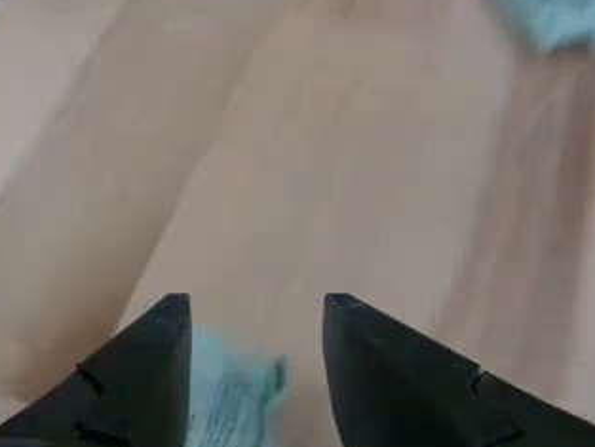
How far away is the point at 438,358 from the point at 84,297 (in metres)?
0.091

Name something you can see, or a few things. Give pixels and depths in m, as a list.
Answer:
- packet [227,425]: 0.126 m
- bench [383,134]: 0.168 m

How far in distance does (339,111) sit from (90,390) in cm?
12.2

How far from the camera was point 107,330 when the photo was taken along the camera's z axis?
5.42 inches

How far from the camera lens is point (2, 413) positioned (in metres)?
0.127

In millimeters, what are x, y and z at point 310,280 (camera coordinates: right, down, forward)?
(2, 13, 146)

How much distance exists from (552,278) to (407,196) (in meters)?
0.037

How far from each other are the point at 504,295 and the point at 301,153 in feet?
0.195

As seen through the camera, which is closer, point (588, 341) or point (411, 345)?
point (411, 345)

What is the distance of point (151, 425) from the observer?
0.064 meters

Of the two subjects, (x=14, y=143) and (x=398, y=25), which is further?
(x=398, y=25)

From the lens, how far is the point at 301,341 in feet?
0.456

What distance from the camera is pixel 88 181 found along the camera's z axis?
0.158 metres

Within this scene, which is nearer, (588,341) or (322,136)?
(588,341)

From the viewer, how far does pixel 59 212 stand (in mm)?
153

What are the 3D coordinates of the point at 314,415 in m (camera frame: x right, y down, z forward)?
(0.003, 0.040, 0.131)

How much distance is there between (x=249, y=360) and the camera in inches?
5.32

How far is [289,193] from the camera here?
15.8 cm
